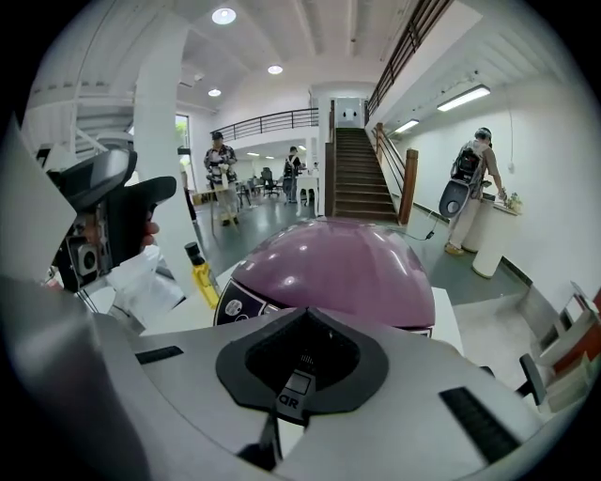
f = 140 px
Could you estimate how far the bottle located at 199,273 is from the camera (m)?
Approx. 0.298 m
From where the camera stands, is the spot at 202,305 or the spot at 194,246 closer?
The spot at 194,246
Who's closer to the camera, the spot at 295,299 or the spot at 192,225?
The spot at 295,299
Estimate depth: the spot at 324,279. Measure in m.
Approx. 0.138 m
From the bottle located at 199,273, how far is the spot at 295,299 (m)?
Approx. 0.311 m
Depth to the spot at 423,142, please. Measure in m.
Approx. 2.743 m
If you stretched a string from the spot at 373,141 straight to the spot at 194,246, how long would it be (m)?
Approx. 5.248 m
